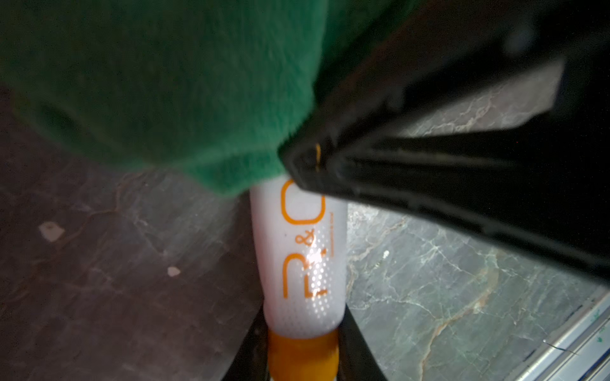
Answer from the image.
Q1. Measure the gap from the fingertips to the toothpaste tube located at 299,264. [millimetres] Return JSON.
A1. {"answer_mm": 41}

